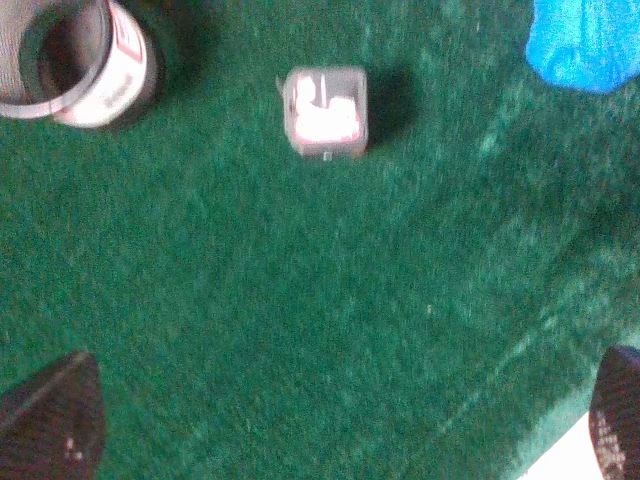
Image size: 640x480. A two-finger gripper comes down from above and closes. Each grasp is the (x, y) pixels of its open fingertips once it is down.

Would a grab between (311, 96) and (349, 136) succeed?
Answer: No

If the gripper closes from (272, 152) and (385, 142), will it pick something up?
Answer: Yes

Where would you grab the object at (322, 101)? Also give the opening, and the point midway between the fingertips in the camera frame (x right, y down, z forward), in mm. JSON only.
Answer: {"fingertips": [[271, 120], [383, 117]], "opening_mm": 65, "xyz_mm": [5, -68, 353]}

